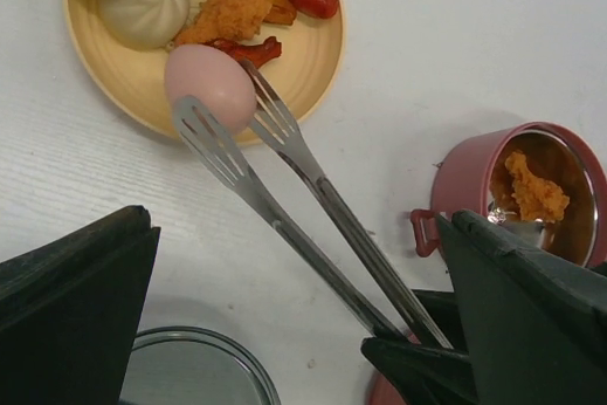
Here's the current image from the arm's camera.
the yellow plate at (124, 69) along-axis distance ahead of gripper: 18.3 centimeters.
the whitish egg forward separation from the jaw tips along the gripper's axis: 13.0 centimeters.
the yellow plate side relative to gripper (left/right): Left.
